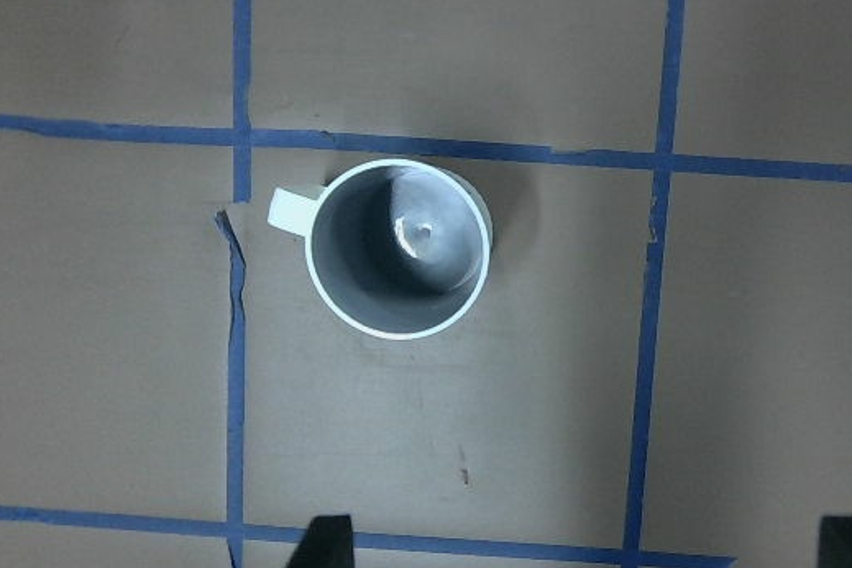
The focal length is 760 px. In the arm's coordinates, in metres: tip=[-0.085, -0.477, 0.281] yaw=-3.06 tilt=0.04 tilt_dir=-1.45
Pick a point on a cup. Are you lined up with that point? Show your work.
Cup: at (398, 232)
Spot straight below the gripper: (547, 324)
Offset right in the picture: about -0.086 m
Offset up in the picture: about 0.056 m
Picture right, in the arm's axes = (cos(yaw), sin(yaw)) = (cos(-3.06), sin(-3.06)) = (-0.997, -0.082)
Picture up, in the arm's axes = (-sin(yaw), cos(yaw)) = (0.082, -0.997)
Move = offset right * picture right + offset up * picture up = -0.086 * (-0.997, -0.082) + 0.056 * (0.082, -0.997) = (0.090, -0.049) m
New position = tip + move = (-0.085, -0.477) + (0.090, -0.049) = (0.005, -0.526) m
Distance to move = sqrt(0.090^2 + (-0.049)^2) = 0.102 m
Lined up (within 0.02 m)? 0.102 >= 0.02, so no
